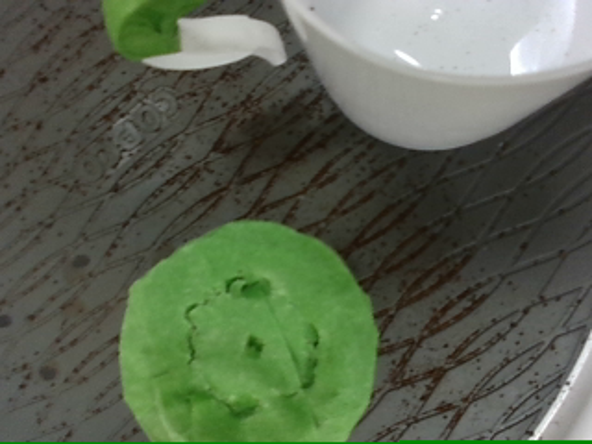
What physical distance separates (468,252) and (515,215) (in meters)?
0.01

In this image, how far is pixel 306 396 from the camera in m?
0.12

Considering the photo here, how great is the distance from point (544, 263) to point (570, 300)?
0.45 inches

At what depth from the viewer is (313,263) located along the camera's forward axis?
4.58 inches

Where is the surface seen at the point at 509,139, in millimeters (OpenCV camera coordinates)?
(54, -22, 151)

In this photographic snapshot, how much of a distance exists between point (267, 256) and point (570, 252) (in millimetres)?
82

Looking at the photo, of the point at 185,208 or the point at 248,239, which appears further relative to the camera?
the point at 185,208

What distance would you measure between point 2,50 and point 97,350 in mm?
91

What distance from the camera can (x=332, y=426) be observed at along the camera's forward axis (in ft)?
0.37

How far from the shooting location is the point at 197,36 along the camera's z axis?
107mm

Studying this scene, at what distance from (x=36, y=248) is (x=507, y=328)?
13.2 centimetres

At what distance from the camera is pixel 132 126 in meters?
0.16

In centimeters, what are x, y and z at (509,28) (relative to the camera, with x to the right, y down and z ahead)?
(4.9, -4.7, 13.8)

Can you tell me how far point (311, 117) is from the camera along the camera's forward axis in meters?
0.16

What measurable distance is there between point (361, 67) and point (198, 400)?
3.01 inches

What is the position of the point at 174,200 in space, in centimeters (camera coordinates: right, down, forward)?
(-3.7, -0.6, 16.0)

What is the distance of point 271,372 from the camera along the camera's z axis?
121 millimetres

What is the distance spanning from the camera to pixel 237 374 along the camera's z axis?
4.77 inches

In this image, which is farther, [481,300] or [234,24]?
[481,300]

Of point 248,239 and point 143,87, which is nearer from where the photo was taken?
point 248,239

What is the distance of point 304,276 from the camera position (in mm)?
117
